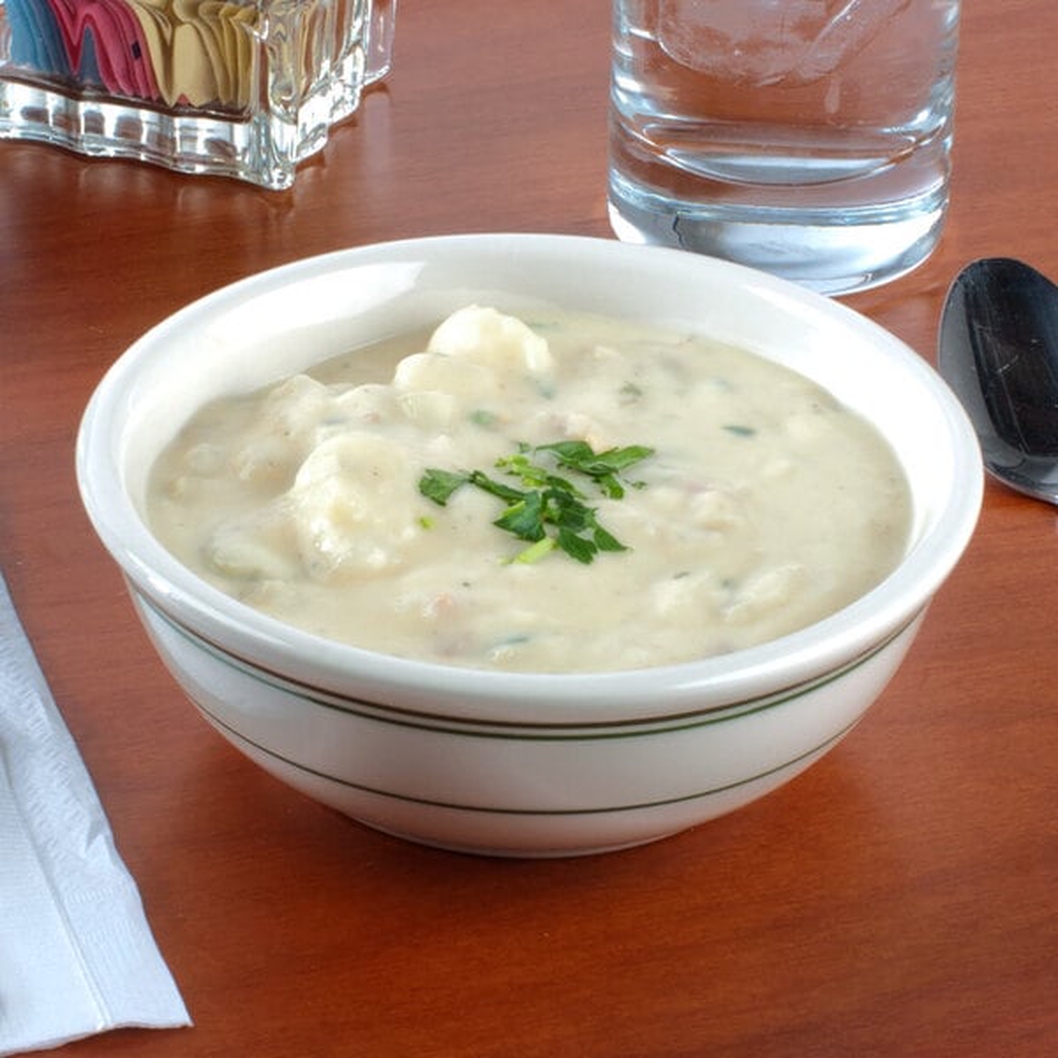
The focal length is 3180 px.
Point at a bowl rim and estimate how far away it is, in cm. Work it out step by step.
Location: (514, 685)
Endpoints: (90, 515), (958, 558)
Size in the image = √((958 − 90)² + (558 − 515)²) = 869 px
Physical size ≈ 14.2 cm
Depth = focal length × physical size / size in the image = 3180 × 14.2 / 869 = 52.0 cm
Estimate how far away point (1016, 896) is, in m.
0.56
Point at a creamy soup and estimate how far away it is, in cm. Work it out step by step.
Location: (535, 498)
Endpoints: (149, 498), (905, 503)
Size in the image = √((905 − 149)² + (503 − 498)²) = 756 px
Physical size ≈ 13.9 cm
Depth = focal length × physical size / size in the image = 3180 × 13.9 / 756 = 58.5 cm
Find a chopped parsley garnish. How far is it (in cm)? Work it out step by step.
Location: (549, 496)
Endpoints: (420, 491), (640, 487)
Size in the image = √((640 − 420)² + (491 − 487)²) = 220 px
Physical size ≈ 4.0 cm
Depth = focal length × physical size / size in the image = 3180 × 4.0 / 220 = 57.8 cm
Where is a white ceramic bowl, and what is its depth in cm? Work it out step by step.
Location: (522, 722)
Endpoints: (92, 517), (931, 595)
Size in the image = √((931 − 92)² + (595 − 517)²) = 843 px
Physical size ≈ 14.1 cm
Depth = focal length × physical size / size in the image = 3180 × 14.1 / 843 = 53.2 cm
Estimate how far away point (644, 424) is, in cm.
61.7
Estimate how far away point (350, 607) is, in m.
0.55
